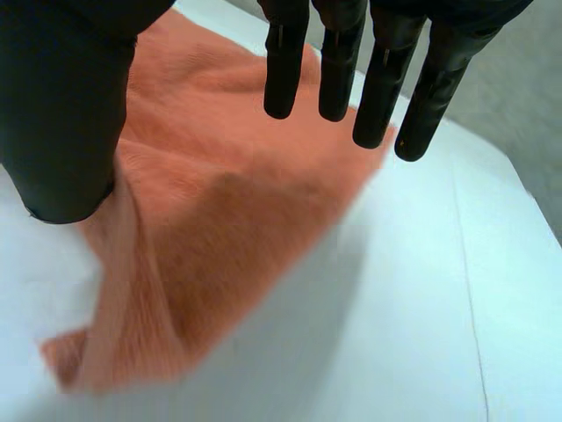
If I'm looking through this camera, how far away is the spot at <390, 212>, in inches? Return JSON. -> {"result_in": 10.8}
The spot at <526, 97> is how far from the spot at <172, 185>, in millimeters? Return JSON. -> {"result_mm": 598}
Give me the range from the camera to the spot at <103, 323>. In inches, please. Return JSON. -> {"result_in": 5.1}
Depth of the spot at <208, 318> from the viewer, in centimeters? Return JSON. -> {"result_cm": 15.0}
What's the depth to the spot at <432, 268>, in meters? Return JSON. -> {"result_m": 0.239}
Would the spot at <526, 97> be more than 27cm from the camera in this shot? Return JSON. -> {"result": true}
